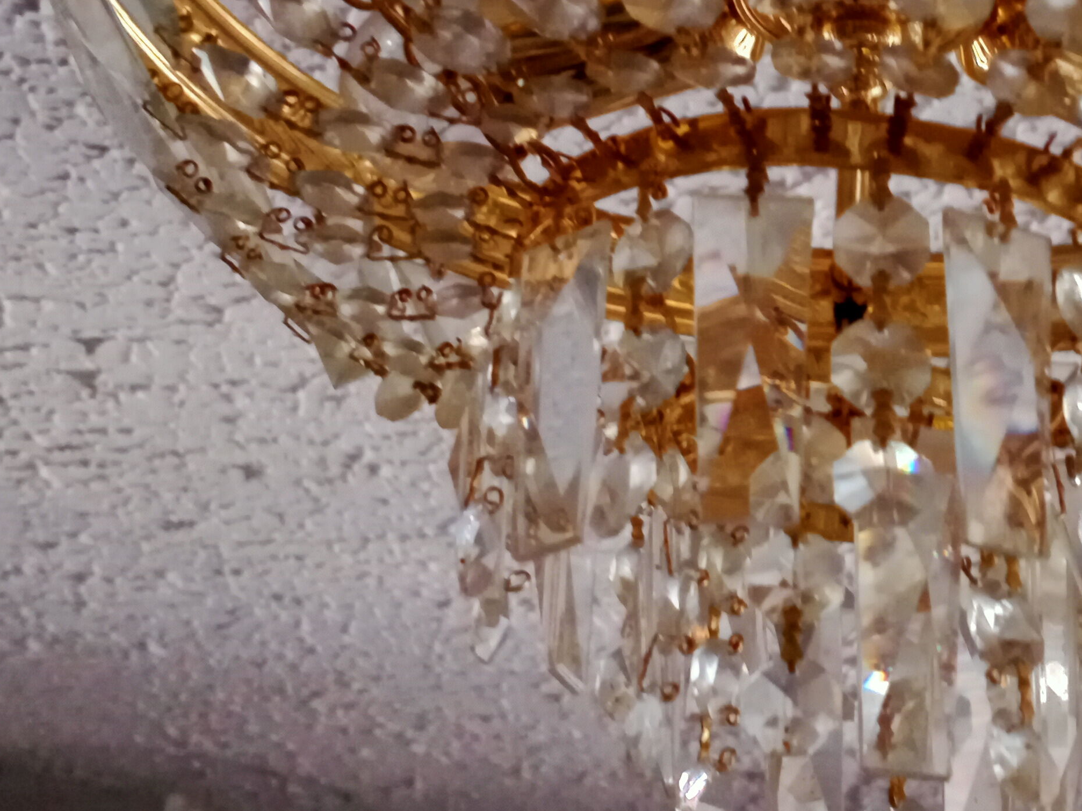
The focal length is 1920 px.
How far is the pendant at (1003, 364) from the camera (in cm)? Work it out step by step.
Edges: (986, 217), (999, 553)
Actual span: about 4.8 cm
Span in the image = sqrt((999 - 986)^2 + (553 - 217)^2) = 336 px
Distance = focal length * actual span / span in the image = 1920 * 4.8 / 336 = 27.4 cm
